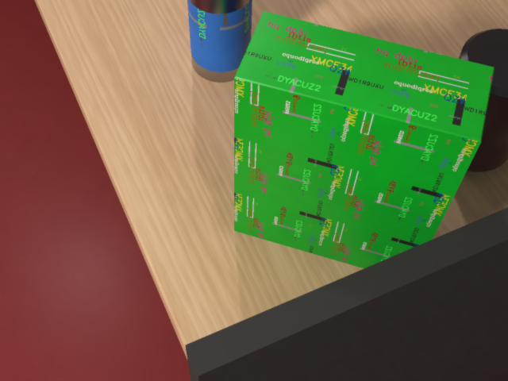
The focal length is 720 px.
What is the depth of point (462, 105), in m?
0.431
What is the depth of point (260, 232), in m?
0.592
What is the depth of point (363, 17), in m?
0.741
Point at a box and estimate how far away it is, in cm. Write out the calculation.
Location: (350, 140)
Edges: (234, 120), (463, 176)
Size in pixels = √((463 − 234)² + (176 − 120)²) = 236 px
True size ≈ 15.0 cm
Depth = focal length × true size ÷ size in pixels = 720 × 15.0 ÷ 236 = 45.8 cm
